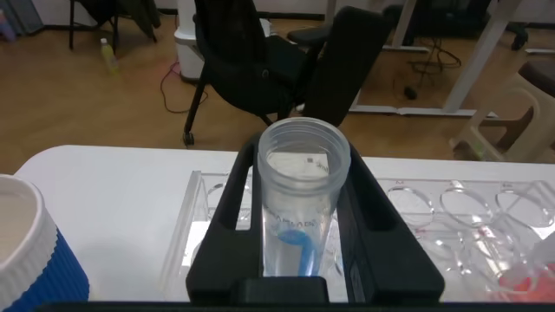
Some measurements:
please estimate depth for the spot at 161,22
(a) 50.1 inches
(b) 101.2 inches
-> b
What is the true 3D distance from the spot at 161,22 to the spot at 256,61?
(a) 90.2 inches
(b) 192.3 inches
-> a
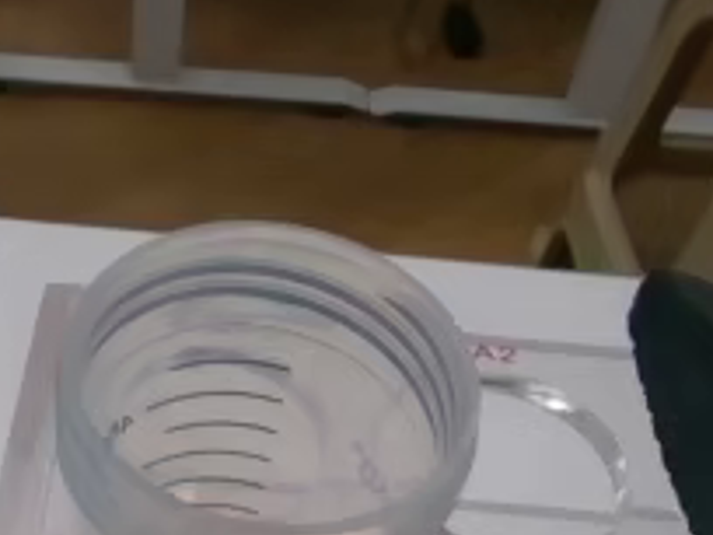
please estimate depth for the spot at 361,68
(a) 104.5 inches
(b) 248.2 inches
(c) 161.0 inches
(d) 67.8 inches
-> d
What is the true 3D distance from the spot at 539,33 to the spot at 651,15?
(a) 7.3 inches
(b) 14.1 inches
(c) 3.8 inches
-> b
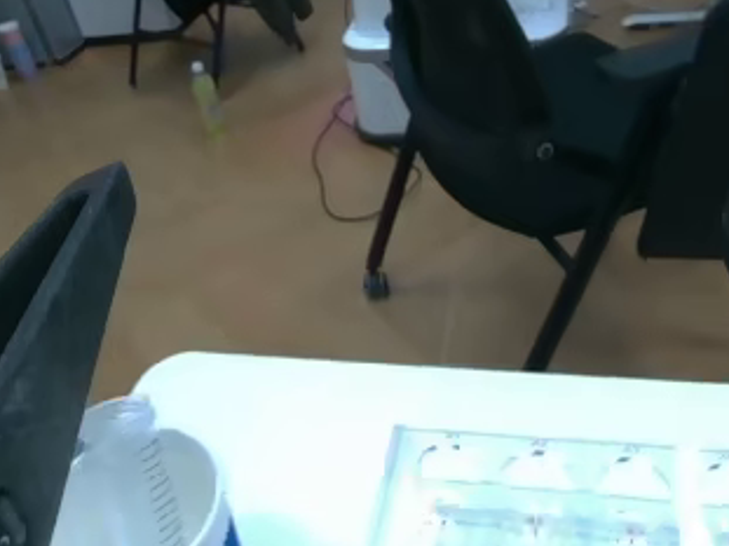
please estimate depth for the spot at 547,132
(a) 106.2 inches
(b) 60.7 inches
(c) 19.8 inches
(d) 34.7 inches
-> d
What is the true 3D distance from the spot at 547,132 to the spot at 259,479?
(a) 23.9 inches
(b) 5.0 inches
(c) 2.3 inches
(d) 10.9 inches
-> a
